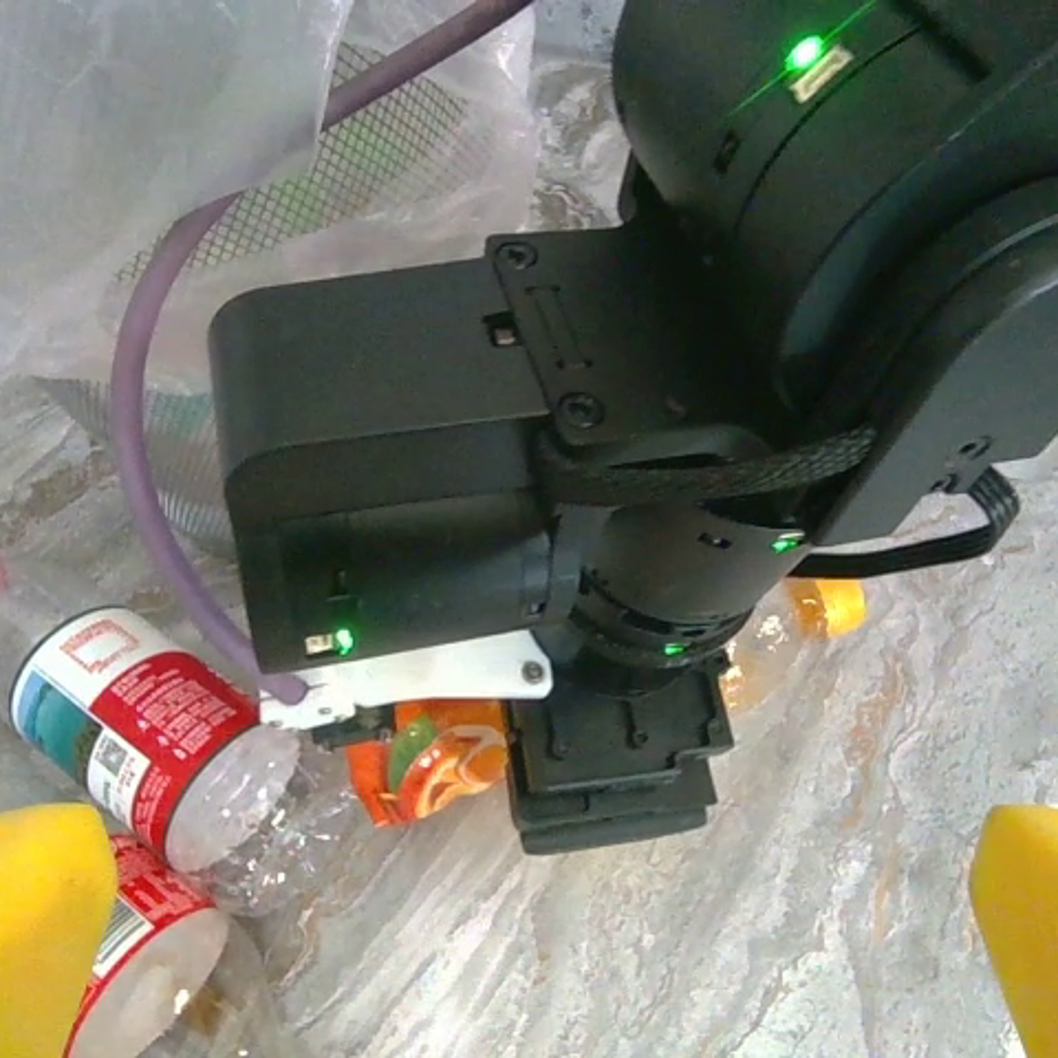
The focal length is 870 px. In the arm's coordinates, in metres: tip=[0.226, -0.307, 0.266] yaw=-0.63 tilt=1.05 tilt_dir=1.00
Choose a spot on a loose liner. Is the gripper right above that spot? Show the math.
Loose liner: pixel (78, 155)
Going straight down, the gripper lands at: (613, 1036)
Offset right in the picture ≈ -0.103 m
Offset up in the picture ≈ 0.154 m
Picture right, in the arm's axes = (cos(yaw), sin(yaw)) = (cos(-0.63), sin(-0.63)) = (0.808, -0.589)
Picture up, in the arm's axes = (-sin(yaw), cos(yaw)) = (0.589, 0.808)
Move = offset right · picture right + offset up · picture up = -0.103 · (0.808, -0.589) + 0.154 · (0.589, 0.808) = (0.007, 0.185) m
New position = tip + move = (0.226, -0.307) + (0.007, 0.185) = (0.233, -0.122) m
Distance to move = √(0.007² + 0.185²) = 0.185 m
Lined up (within 0.02 m)? 0.185 ≥ 0.02, so no
